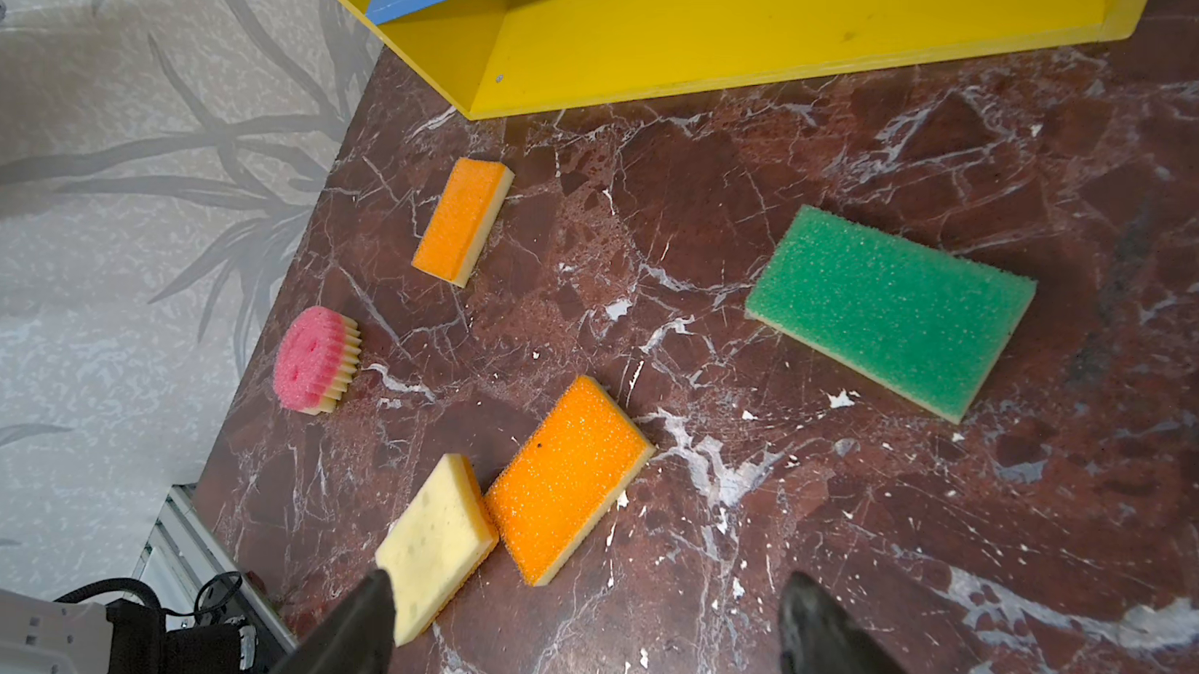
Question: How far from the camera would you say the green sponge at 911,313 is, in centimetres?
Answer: It's about 24.5 centimetres away.

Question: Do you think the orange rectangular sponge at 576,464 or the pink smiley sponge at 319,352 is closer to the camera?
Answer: The orange rectangular sponge is closer to the camera.

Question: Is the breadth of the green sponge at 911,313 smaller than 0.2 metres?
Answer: Yes

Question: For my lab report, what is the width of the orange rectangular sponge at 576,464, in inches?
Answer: Close to 2.8 inches.

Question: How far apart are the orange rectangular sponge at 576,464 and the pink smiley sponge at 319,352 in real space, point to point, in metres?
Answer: Looks like 0.327 metres.

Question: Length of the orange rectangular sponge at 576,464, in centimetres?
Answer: Maybe 11.6 centimetres.

